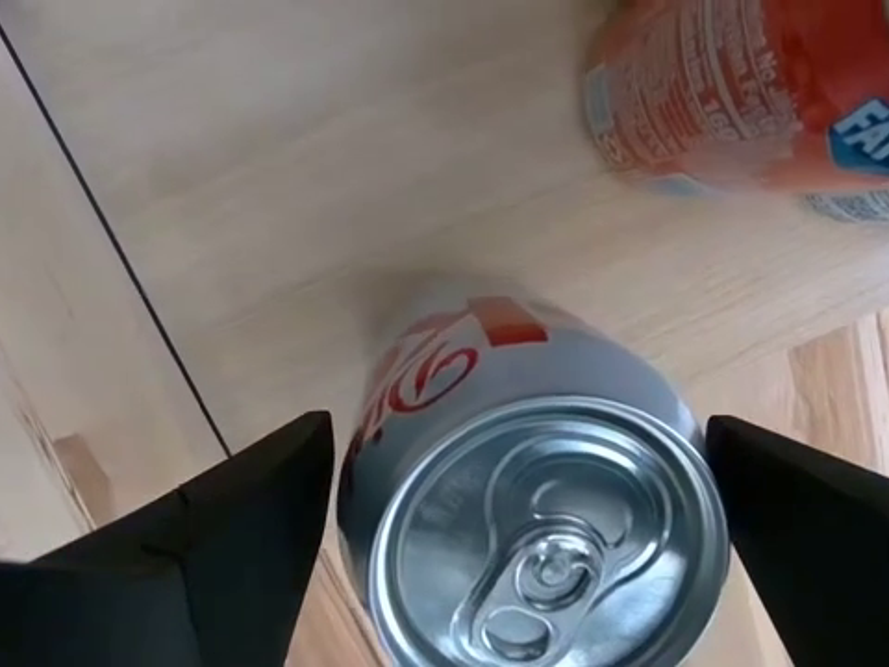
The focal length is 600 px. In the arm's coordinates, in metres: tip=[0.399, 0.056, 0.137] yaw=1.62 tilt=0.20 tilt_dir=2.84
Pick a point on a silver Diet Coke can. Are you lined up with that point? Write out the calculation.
Silver Diet Coke can: pixel (534, 521)
Going straight down, the gripper lands at: (536, 436)
Offset right in the picture ≈ -0.004 m
Offset up in the picture ≈ -0.004 m
Picture right, in the arm's axes = (cos(yaw), sin(yaw)) = (cos(1.62), sin(1.62)) = (-0.049, 0.999)
Picture up, in the arm's axes = (-sin(yaw), cos(yaw)) = (-0.999, -0.049)
Move = offset right × picture right + offset up × picture up = -0.004 × (-0.049, 0.999) + (-0.004) × (-0.999, -0.049) = (0.004, -0.004) m
Goal = tip + move = (0.399, 0.056) + (0.004, -0.004) = (0.403, 0.052) m
Distance to move = √(0.004² + (-0.004)²) = 0.006 m
Lined up (within 0.02 m)? 0.006 < 0.02, so yes
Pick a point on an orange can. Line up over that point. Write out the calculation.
Orange can: pixel (786, 95)
Going straight down, the gripper lands at: (536, 436)
Offset right in the picture ≈ 0.040 m
Offset up in the picture ≈ 0.059 m
Picture right, in the arm's axes = (cos(yaw), sin(yaw)) = (cos(1.62), sin(1.62)) = (-0.049, 0.999)
Picture up, in the arm's axes = (-sin(yaw), cos(yaw)) = (-0.999, -0.049)
Move = offset right × picture right + offset up × picture up = 0.040 × (-0.049, 0.999) + 0.059 × (-0.999, -0.049) = (-0.061, 0.037) m
Goal = tip + move = (0.399, 0.056) + (-0.061, 0.037) = (0.338, 0.093) m
Distance to move = √((-0.061)² + 0.037²) = 0.071 m
Already lined up (within 0.02 m)? 0.071 ≥ 0.02, so no
